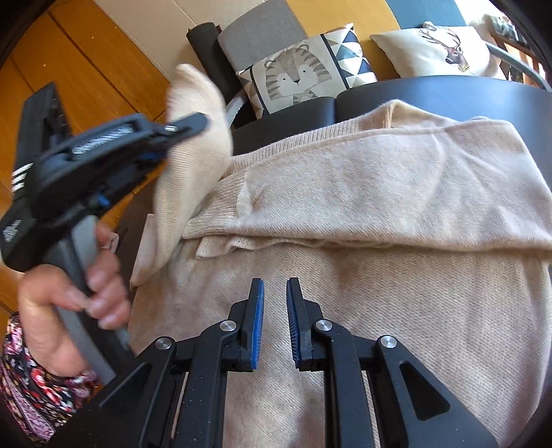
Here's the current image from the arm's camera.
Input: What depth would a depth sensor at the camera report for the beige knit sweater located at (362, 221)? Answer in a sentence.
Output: In this image, the depth of the beige knit sweater located at (362, 221) is roughly 5.3 inches.
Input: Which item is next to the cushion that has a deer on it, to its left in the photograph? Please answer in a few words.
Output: The cushion with an animal's face
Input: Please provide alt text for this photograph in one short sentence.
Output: A hand operates a black gripping tool beside beige fabric, with decorated cushions in the background.
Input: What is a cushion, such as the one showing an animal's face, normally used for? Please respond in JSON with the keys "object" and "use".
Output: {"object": "cushion", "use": "providing comfort or support when sitting or reclining"}
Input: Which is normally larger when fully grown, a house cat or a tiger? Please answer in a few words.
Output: A tiger
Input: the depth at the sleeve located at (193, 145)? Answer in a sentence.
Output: From the look of it, the sleeve located at (193, 145) is 6.0 inches from the camera.
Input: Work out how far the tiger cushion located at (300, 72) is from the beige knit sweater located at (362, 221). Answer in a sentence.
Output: As the crow flies, the tiger cushion located at (300, 72) to the beige knit sweater located at (362, 221) is 28.5 inches.
